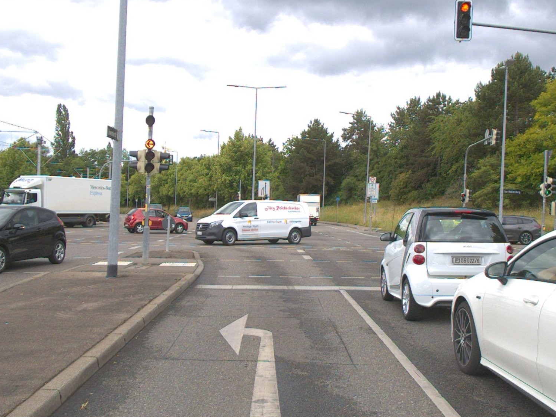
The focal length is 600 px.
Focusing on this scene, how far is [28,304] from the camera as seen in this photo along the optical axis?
8294 mm

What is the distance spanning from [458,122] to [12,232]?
60.3 m

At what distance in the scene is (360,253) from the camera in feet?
69.0

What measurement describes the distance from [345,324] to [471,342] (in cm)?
253

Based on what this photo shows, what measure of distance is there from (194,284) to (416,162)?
6896 centimetres

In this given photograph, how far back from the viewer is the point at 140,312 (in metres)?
7.86

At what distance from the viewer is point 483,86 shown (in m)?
63.7

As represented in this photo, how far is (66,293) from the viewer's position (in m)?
9.39

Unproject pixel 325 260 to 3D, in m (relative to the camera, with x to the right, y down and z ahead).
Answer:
(1.39, 1.48, 17.71)

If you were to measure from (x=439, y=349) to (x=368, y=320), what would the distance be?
167 centimetres

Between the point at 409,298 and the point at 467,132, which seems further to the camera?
the point at 467,132

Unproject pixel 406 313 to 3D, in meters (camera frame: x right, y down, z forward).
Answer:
(1.86, 1.46, 8.67)

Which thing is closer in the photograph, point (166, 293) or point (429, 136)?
point (166, 293)

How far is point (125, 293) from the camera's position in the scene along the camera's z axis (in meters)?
9.42

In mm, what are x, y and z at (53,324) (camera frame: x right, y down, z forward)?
(-2633, 1294, 7034)

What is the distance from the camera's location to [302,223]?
1064 inches

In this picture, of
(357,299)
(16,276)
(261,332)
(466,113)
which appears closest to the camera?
(261,332)

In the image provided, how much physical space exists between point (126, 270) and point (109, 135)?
3984mm

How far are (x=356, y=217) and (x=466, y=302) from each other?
64722 mm

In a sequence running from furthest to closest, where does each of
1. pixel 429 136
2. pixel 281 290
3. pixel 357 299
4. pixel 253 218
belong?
pixel 429 136 > pixel 253 218 > pixel 281 290 > pixel 357 299

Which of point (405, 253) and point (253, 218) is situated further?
point (253, 218)

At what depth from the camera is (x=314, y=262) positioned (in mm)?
17225

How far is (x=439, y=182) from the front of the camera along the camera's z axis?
77.1 meters
